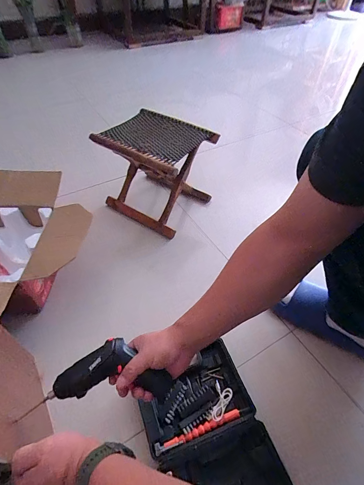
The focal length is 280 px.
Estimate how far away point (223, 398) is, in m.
0.557
